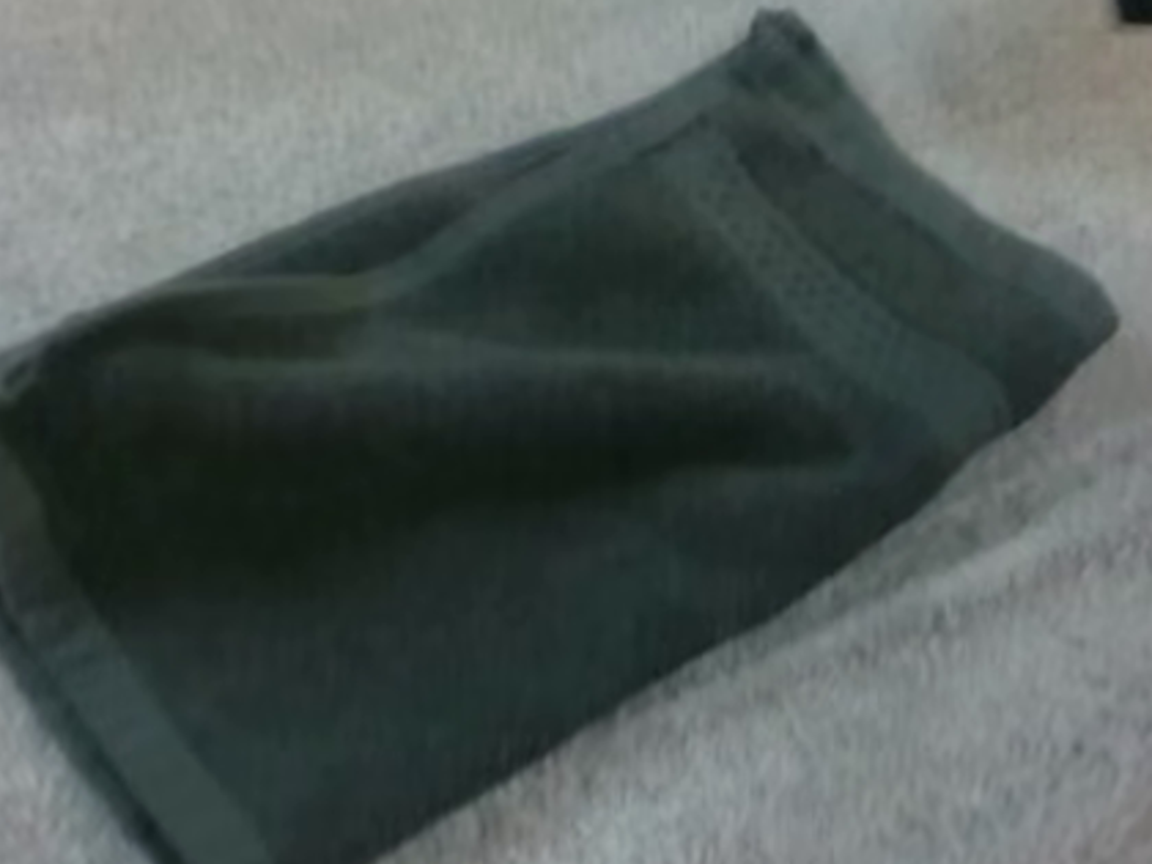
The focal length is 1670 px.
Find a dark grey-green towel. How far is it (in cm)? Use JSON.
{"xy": [333, 519], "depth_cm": 34.7}
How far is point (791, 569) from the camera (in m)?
0.384
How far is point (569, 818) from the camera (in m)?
0.344
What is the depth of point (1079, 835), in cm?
38.8
